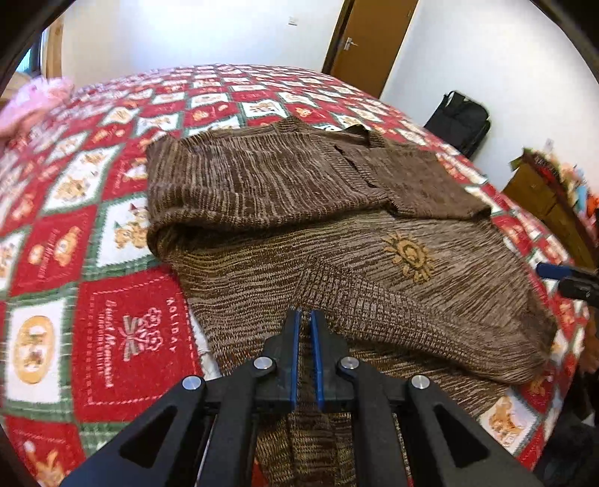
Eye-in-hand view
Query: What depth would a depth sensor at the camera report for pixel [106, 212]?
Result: roughly 152 mm
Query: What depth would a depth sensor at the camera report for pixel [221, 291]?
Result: roughly 129 mm
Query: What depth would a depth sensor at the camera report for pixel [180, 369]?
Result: roughly 99 mm
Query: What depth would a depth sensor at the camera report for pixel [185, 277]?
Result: roughly 127 mm
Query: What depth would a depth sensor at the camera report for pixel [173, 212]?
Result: roughly 123 mm
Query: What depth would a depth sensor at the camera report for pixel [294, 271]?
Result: roughly 147 mm
